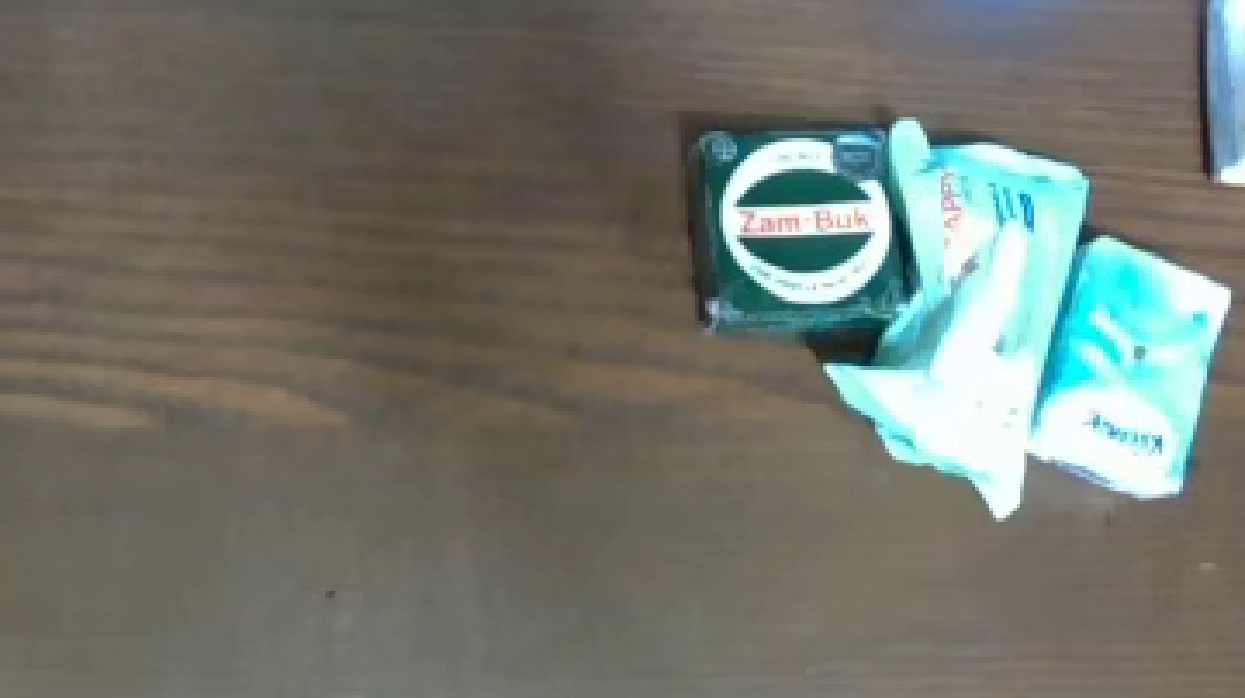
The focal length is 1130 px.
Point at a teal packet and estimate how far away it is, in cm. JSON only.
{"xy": [1142, 329], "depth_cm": 36.2}
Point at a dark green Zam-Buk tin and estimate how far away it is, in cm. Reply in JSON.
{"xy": [804, 264], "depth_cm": 36.0}
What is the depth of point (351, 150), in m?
0.377
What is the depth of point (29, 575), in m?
0.345
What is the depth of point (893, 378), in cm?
34.6
